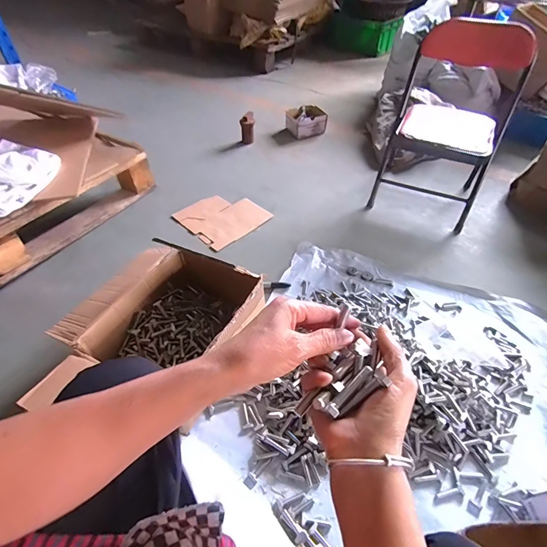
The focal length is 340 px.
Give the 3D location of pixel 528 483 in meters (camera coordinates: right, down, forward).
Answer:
(0.481, 0.397, 0.649)

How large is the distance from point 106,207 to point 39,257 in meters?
0.286

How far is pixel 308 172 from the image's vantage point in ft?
4.891

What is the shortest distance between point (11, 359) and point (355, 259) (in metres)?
1.009

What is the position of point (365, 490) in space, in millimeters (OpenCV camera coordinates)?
(64, 152, 240)

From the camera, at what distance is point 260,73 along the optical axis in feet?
7.409

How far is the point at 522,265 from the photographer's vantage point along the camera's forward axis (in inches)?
41.30

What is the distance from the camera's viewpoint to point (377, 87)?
206.0 cm

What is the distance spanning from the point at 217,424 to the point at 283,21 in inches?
98.77

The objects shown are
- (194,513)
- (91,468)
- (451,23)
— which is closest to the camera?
(91,468)

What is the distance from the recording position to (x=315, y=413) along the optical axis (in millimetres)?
291

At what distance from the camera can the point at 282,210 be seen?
1.289 metres

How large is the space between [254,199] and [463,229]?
2.465 feet

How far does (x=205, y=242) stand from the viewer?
114.0 cm

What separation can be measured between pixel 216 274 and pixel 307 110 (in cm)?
123.0

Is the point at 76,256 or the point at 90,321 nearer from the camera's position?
the point at 90,321

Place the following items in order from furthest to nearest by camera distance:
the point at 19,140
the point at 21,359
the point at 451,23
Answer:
the point at 19,140 > the point at 451,23 > the point at 21,359

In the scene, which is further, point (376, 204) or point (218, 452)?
point (376, 204)

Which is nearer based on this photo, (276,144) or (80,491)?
(80,491)

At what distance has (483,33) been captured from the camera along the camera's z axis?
105.4cm

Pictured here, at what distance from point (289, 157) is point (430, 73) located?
2.625ft

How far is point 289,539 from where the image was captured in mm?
579

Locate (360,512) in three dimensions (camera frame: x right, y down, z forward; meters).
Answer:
(0.060, 0.165, 0.237)
